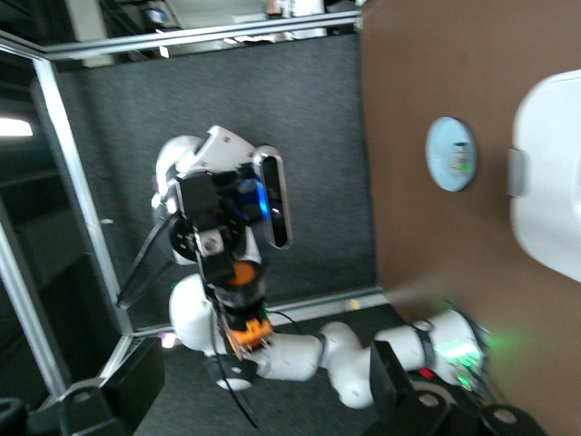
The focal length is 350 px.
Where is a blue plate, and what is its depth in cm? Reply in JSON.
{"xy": [450, 147], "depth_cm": 86.2}
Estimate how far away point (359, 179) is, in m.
1.573
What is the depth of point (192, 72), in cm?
142.2
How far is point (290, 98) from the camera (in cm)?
147.4
